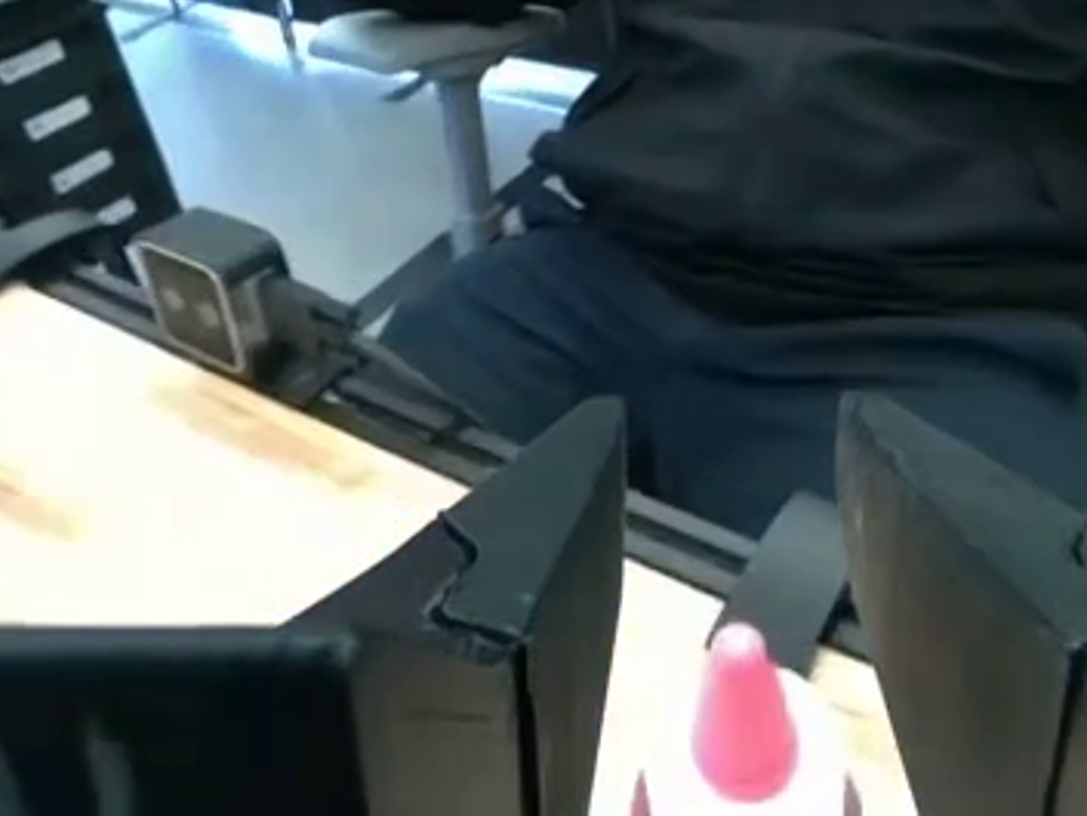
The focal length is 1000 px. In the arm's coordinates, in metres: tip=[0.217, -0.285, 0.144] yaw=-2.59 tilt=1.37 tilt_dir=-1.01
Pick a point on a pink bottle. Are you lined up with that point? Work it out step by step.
Pink bottle: pixel (752, 759)
Spot straight below the gripper: (750, 642)
Error right in the picture ≈ -0.002 m
Error up in the picture ≈ -0.008 m
Picture right, in the arm's axes = (cos(yaw), sin(yaw)) = (cos(-2.59), sin(-2.59)) = (-0.852, -0.524)
Picture up, in the arm's axes = (-sin(yaw), cos(yaw)) = (0.524, -0.852)
Move = error right · picture right + error up · picture up = -0.002 · (-0.852, -0.524) + (-0.008) · (0.524, -0.852) = (-0.002, 0.008) m
Goal = tip + move = (0.217, -0.285) + (-0.002, 0.008) = (0.215, -0.277) m
Length of the move = √((-0.002)² + 0.008²) = 0.008 m
Lined up (within 0.02 m)? 0.008 < 0.02, so yes
